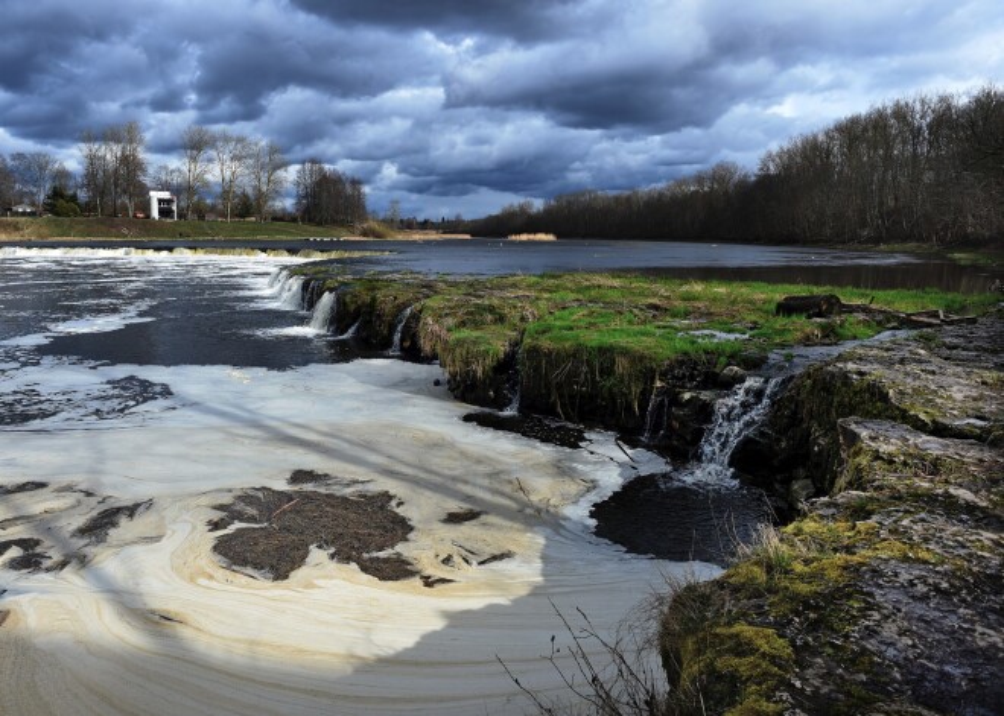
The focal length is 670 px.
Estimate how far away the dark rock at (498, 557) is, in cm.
684.4
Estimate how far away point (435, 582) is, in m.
6.270
